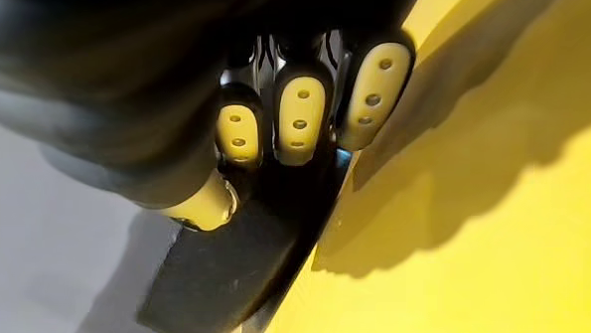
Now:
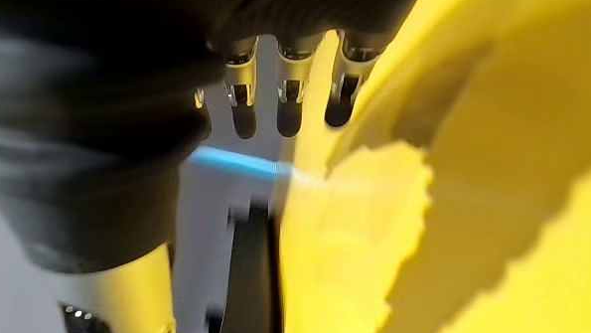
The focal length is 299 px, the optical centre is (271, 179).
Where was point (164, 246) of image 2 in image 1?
on the gripper
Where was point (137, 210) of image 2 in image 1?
on the gripper
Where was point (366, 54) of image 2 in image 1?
on the gripper
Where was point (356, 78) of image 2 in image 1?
on the gripper
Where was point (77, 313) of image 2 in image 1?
on the gripper
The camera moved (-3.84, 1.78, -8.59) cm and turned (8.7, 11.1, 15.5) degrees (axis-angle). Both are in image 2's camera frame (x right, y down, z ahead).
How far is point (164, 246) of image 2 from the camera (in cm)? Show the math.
In image 1: it moves with the camera, so can't triangulate
Depth ≈ 7.4 cm
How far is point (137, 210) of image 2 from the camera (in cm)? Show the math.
In image 1: it moves with the camera, so can't triangulate
Depth ≈ 6.1 cm
